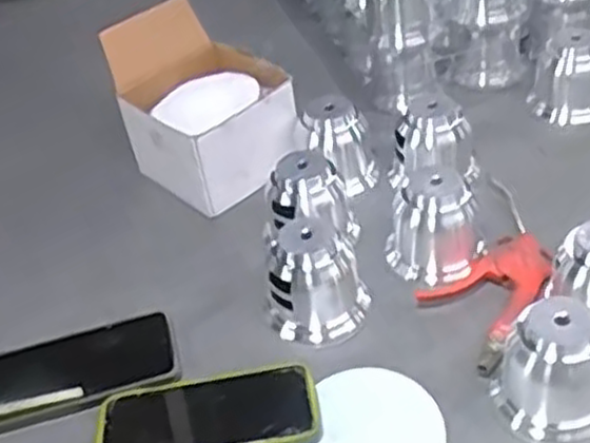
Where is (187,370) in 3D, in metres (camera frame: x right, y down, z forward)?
(-0.088, 0.122, 0.668)

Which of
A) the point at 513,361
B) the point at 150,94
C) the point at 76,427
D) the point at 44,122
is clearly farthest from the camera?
the point at 44,122

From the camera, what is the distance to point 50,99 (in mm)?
1159

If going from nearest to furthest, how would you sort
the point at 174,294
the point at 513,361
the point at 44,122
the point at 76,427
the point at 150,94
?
1. the point at 513,361
2. the point at 76,427
3. the point at 174,294
4. the point at 150,94
5. the point at 44,122

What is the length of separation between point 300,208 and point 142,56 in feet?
0.94

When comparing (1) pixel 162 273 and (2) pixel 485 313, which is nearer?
(2) pixel 485 313

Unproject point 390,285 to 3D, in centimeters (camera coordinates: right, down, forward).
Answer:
(8.6, 5.7, 72.5)

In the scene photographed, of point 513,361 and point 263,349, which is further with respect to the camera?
point 263,349

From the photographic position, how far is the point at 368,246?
0.76 metres

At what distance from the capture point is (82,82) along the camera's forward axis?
3.748 ft

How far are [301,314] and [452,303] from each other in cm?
13.3

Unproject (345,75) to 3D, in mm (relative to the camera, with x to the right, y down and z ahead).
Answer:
(67, -194, 1071)

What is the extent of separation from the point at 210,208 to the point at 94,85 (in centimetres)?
38.3

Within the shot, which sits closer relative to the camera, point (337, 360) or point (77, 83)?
point (337, 360)

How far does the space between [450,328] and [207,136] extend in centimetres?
29.5

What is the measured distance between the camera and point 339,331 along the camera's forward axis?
0.68 m

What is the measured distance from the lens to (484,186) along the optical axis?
0.83 meters

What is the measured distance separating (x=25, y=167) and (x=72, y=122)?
8.6cm

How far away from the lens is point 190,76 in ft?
2.96

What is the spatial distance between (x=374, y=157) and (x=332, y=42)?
11.55 inches

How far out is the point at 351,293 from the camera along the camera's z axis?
66.3 centimetres

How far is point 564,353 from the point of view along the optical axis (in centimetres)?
55.6

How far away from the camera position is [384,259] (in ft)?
2.45
